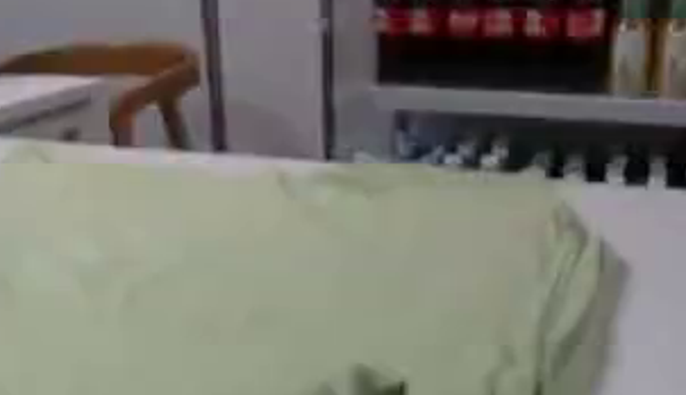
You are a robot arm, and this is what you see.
Q: please estimate depth for the point at [314, 71]
Options: 841.0 cm | 1668.4 cm | 213.7 cm | 423.9 cm
A: 213.7 cm
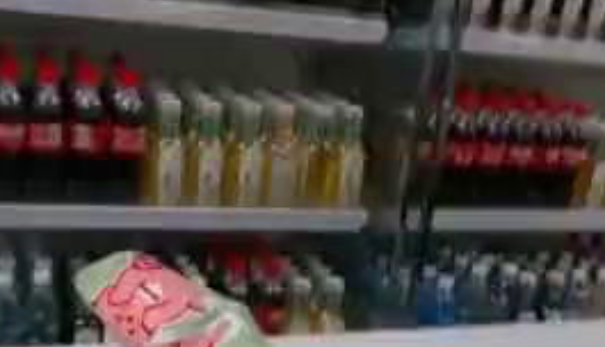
Q: please estimate depth for the point at [126, 195]
Options: 135.1 cm | 189.7 cm | 266.4 cm
A: 135.1 cm
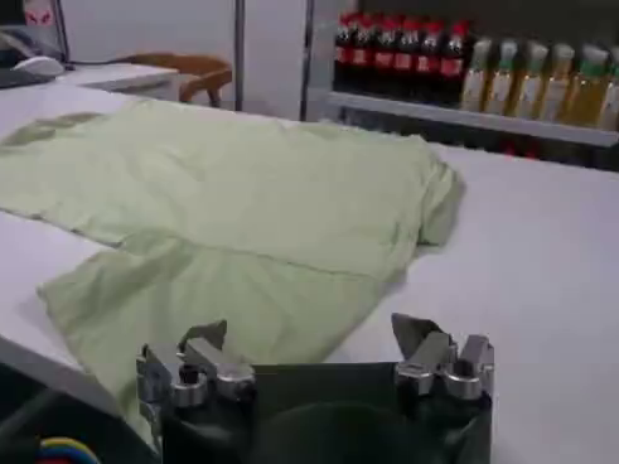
Q: please estimate depth for the point at [129, 358]
Options: 21.5 cm | 8.0 cm | 13.1 cm | 4.9 cm
A: 21.5 cm
